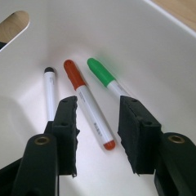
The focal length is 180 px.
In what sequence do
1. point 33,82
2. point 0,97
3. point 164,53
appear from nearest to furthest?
point 164,53
point 0,97
point 33,82

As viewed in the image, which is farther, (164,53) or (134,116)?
(164,53)

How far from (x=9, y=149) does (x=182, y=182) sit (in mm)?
212

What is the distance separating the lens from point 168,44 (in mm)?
126

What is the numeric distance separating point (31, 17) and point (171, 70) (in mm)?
145

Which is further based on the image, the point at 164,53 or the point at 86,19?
the point at 86,19

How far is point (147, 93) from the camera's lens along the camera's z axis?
213 mm

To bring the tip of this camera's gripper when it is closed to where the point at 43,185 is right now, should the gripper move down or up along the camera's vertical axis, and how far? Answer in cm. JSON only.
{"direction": "down", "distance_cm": 1.8}

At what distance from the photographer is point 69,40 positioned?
236 millimetres

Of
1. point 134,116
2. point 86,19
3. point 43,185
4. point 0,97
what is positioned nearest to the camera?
point 43,185

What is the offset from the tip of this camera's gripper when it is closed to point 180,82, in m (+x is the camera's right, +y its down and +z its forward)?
(0.066, -0.019, 0.036)

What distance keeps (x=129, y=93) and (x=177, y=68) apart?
0.097 m

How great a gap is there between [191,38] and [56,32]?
15.8 centimetres

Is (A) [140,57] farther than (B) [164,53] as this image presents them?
Yes

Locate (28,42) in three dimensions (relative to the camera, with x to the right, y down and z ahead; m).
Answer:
(-0.081, -0.065, 0.199)

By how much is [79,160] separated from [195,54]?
0.574ft

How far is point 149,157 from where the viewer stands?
0.262ft

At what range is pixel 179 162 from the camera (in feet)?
0.199

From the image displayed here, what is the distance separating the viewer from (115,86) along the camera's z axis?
230 millimetres

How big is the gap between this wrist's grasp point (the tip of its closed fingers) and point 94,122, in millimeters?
116

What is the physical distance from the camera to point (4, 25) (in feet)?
0.976

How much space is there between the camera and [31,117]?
0.244 m

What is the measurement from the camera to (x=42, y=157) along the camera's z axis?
0.060 metres

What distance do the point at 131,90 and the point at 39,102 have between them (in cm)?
12.8

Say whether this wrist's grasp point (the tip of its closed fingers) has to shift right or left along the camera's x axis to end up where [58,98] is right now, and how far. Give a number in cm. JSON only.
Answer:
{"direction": "left", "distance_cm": 5.6}

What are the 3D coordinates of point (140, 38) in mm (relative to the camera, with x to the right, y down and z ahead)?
(35, -50, 152)

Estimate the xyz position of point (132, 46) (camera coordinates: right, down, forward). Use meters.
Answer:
(0.033, -0.050, 0.176)
